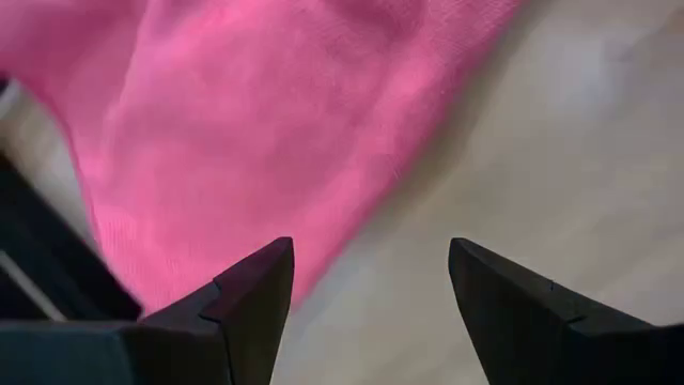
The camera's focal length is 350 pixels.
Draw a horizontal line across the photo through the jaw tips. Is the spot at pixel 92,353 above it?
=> no
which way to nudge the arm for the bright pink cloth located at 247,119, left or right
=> left
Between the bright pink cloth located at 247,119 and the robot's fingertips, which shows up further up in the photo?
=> the bright pink cloth located at 247,119
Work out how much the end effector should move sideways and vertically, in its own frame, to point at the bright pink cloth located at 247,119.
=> 52 mm left and 35 mm up
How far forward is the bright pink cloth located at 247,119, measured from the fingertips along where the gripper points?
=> 55 mm
